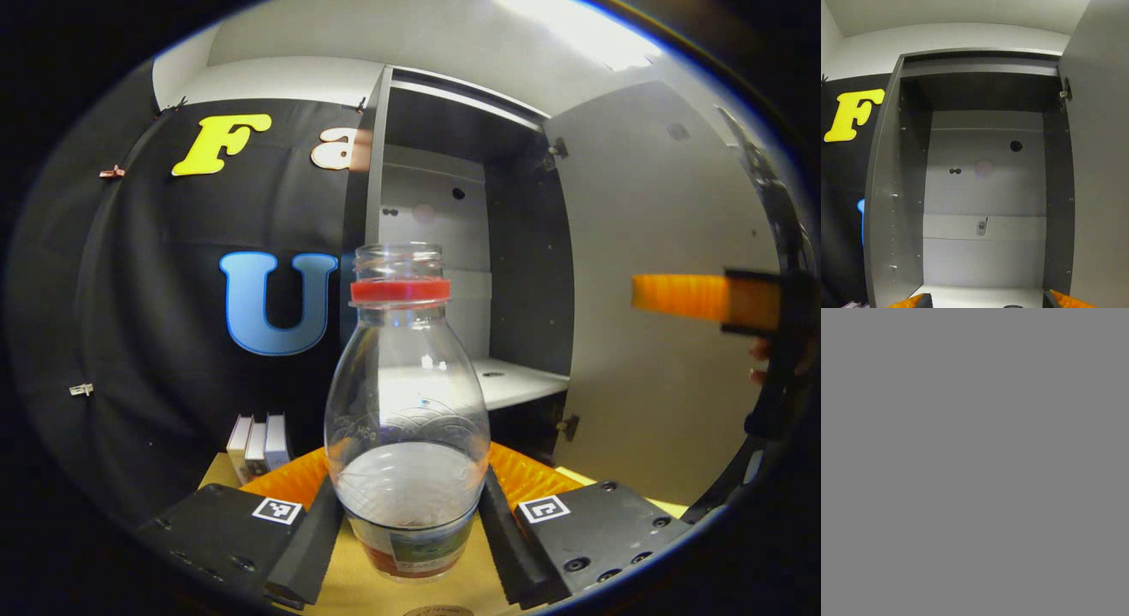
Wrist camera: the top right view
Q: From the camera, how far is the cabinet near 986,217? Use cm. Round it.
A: 59cm
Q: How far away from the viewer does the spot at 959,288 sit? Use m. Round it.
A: 0.51m
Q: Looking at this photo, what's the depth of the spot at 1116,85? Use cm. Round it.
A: 24cm
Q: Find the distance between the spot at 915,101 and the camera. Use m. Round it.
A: 0.55m
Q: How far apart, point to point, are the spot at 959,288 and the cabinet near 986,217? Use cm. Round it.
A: 25cm
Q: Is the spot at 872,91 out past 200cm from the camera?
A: no
